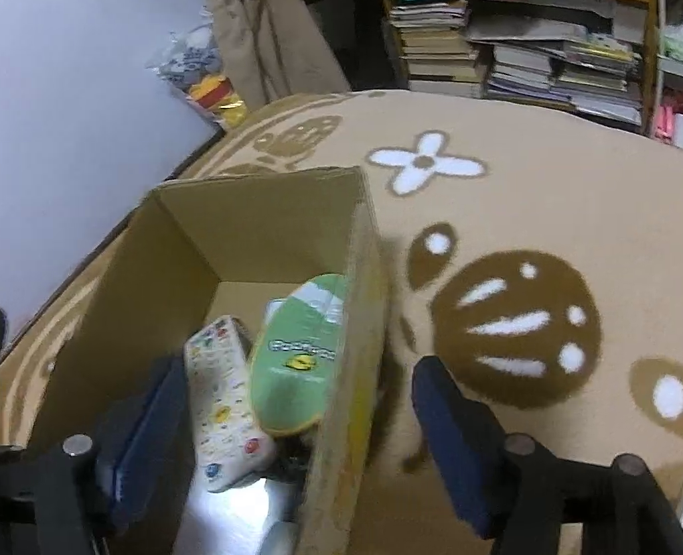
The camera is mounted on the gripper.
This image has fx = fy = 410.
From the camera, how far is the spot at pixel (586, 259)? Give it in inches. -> 10.2 in.
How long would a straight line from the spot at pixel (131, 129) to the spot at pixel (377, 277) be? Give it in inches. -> 44.0 in.
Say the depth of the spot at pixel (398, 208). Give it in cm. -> 33.4 cm.
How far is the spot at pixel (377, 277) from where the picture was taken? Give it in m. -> 0.241 m.
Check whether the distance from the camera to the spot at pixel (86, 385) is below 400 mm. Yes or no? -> Yes.
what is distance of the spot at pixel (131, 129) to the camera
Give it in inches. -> 41.4 in.
